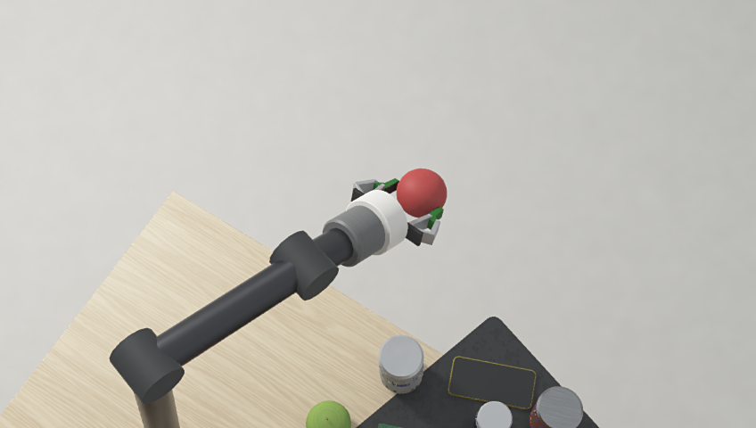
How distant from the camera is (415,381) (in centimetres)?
173.2

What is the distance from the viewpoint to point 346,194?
273.5 centimetres

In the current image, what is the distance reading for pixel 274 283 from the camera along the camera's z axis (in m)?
1.317

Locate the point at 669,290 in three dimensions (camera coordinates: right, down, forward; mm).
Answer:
(727, 190, 2615)

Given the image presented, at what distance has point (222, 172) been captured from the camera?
2.768m

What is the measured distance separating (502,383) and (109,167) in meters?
1.425

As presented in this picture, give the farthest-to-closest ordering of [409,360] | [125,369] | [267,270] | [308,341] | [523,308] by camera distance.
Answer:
[523,308], [308,341], [409,360], [267,270], [125,369]

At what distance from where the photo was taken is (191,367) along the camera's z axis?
5.935 feet

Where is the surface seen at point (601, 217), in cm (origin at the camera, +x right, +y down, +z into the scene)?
(57.3, 0.8, 269.4)

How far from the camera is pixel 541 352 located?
2.563 metres

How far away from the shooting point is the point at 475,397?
5.804ft

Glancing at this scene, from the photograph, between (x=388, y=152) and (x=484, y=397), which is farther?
(x=388, y=152)

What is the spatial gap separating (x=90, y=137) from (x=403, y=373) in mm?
1467

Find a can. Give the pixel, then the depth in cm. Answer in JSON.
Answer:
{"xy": [401, 364], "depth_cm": 169.0}

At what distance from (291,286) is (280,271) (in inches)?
0.93

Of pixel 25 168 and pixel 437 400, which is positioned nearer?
pixel 437 400

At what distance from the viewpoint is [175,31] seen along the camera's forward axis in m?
2.937

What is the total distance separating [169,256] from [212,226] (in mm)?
94
